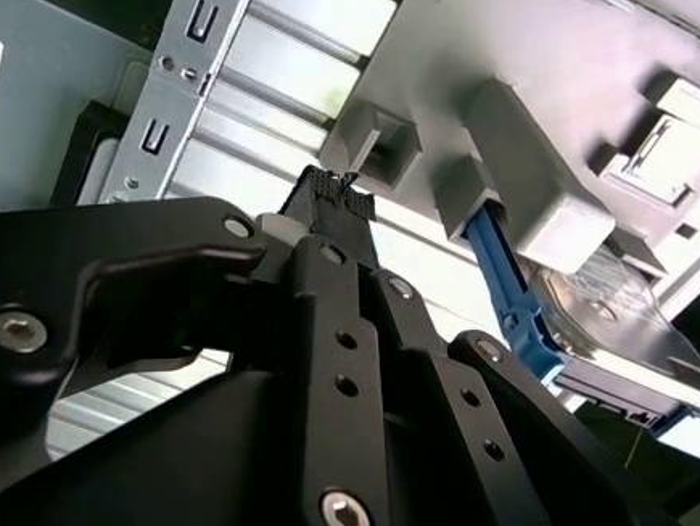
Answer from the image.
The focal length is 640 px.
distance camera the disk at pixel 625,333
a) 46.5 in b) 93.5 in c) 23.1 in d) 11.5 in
d

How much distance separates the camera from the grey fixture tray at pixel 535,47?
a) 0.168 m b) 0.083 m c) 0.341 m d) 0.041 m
c

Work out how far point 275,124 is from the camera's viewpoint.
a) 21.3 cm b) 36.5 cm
b

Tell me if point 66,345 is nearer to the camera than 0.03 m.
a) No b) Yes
a

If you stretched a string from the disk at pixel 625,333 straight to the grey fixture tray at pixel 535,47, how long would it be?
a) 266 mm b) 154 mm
b

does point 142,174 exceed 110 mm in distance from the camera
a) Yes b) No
a

